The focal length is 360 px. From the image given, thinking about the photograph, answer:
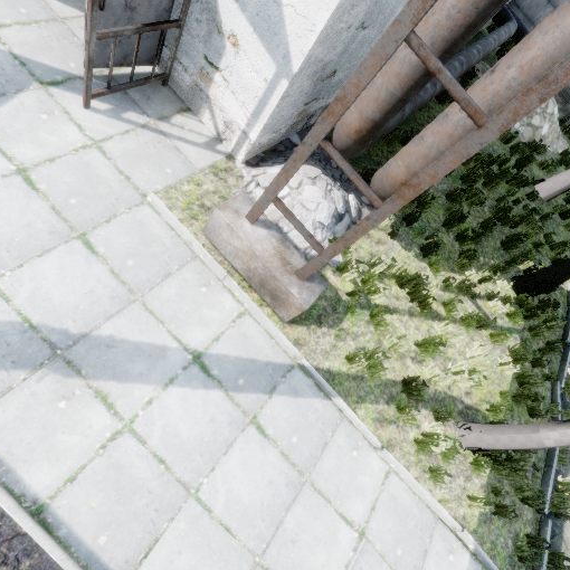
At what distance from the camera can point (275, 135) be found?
610 centimetres

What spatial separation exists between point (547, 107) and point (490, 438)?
47.2ft

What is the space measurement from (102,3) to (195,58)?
1290mm

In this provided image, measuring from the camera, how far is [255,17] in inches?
174

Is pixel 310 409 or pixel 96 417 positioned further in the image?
pixel 310 409

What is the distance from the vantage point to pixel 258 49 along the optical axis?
462 centimetres

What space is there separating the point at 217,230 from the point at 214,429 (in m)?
2.49

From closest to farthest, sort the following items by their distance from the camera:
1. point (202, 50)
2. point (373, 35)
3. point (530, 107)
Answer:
point (530, 107)
point (202, 50)
point (373, 35)

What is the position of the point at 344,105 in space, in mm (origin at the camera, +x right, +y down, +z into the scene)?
(522, -1580, 3170)

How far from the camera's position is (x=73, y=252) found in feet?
13.2

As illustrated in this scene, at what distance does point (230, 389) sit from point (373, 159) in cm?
607

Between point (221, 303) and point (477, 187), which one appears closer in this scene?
point (221, 303)

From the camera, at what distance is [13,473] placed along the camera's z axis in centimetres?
307

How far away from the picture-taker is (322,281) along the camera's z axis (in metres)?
4.97

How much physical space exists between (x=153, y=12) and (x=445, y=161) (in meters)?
4.57

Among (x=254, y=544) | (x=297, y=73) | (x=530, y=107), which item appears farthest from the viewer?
(x=297, y=73)

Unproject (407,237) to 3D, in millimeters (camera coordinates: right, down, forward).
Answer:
(2516, -980, 7469)

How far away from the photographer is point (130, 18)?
4.73 metres

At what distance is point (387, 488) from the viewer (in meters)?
4.91

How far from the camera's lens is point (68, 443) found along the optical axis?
335cm

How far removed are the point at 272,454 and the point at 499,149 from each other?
1250cm

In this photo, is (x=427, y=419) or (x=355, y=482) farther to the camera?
(x=427, y=419)

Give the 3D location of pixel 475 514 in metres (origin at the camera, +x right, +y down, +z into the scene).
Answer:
(2.88, 3.48, 5.51)
